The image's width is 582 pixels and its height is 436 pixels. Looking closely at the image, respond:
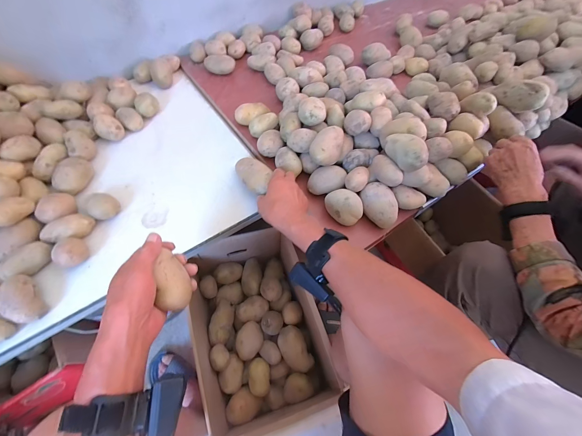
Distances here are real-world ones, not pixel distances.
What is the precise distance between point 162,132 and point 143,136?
0.05 metres

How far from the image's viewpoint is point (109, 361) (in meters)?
0.27

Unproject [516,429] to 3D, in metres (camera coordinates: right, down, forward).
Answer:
(0.152, 0.143, 0.179)

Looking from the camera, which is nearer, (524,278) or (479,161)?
(524,278)

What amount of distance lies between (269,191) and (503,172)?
42.2cm

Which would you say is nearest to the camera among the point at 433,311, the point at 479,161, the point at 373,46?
the point at 433,311

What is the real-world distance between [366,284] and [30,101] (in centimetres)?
78.1

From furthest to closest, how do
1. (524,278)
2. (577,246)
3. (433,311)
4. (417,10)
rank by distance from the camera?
1. (417,10)
2. (577,246)
3. (524,278)
4. (433,311)

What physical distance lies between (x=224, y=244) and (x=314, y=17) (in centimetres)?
80.3

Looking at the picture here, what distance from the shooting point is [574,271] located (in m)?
0.38

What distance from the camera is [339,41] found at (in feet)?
3.09

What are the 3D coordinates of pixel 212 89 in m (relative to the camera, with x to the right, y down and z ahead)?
(-0.214, -0.351, 0.723)

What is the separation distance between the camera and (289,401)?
63.6 centimetres

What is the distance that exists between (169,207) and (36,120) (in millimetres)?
353

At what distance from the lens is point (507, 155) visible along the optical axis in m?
0.48

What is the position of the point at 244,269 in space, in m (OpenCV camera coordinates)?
(-0.138, 0.152, 0.783)

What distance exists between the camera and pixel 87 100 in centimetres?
62.6

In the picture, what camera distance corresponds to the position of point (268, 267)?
802 millimetres

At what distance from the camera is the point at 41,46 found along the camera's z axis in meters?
0.59

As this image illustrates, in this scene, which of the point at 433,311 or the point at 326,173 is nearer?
the point at 433,311

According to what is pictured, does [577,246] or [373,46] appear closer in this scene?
[577,246]

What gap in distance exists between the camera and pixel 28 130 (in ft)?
1.83

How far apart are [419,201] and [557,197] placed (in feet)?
1.21
